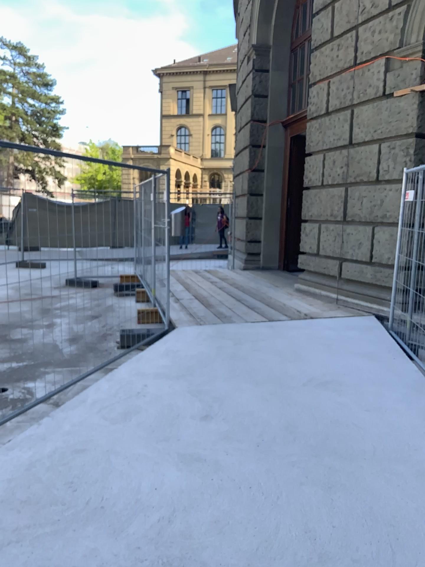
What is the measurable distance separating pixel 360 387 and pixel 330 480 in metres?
1.31

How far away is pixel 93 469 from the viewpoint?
2652 mm

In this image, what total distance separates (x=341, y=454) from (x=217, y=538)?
99 cm

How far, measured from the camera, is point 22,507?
7.72ft

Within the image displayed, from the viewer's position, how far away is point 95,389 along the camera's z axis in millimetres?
3707

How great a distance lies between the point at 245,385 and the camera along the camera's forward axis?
12.4 ft

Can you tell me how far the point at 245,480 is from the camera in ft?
8.36

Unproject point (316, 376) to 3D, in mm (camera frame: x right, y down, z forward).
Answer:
(866, 819, 3930)

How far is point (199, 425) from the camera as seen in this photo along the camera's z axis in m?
3.15

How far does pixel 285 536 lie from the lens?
2154 millimetres

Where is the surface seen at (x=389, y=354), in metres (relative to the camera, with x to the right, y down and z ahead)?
(1.67, 0.72, 4.46)

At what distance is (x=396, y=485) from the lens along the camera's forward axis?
2.49 meters

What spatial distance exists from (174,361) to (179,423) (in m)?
1.18

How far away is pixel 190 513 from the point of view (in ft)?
7.54

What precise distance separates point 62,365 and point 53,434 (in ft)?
5.75

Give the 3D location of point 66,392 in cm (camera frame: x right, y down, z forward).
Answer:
(-122, 97, 401)

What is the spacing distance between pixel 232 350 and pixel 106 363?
4.20 feet
